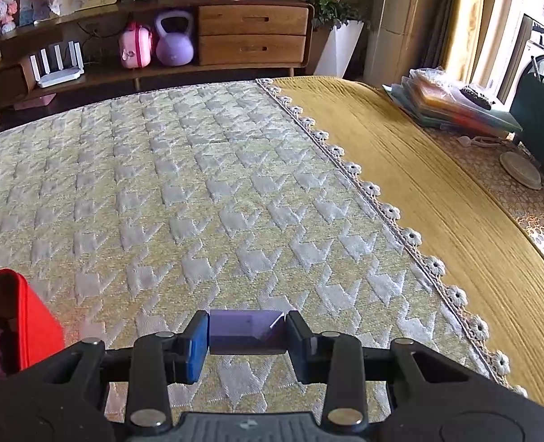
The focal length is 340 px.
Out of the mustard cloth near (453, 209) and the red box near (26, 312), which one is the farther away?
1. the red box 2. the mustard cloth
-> 2
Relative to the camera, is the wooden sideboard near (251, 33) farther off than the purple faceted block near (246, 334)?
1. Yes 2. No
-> 1
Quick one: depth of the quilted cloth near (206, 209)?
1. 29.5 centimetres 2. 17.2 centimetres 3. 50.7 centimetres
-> 1
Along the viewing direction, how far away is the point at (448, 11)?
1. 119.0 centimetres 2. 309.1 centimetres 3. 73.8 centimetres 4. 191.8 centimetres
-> 1
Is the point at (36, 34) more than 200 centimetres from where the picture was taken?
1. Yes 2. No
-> 2
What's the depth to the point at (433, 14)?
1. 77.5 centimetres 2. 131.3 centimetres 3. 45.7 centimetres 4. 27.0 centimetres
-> 2
